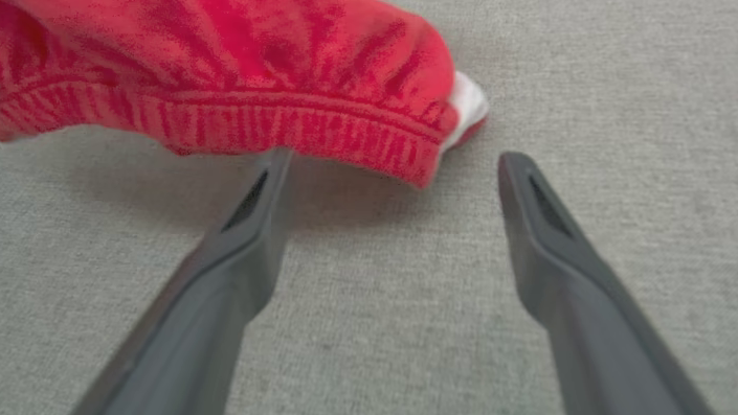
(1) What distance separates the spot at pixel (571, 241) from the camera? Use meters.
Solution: 0.082 meters
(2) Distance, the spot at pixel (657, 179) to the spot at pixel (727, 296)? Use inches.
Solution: 1.6 inches
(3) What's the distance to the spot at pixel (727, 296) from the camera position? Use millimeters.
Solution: 132 millimeters
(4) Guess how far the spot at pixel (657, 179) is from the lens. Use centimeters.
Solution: 15.8 centimeters
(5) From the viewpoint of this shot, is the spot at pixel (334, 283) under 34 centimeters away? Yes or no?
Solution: yes
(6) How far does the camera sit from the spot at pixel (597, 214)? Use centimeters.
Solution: 15.5 centimeters
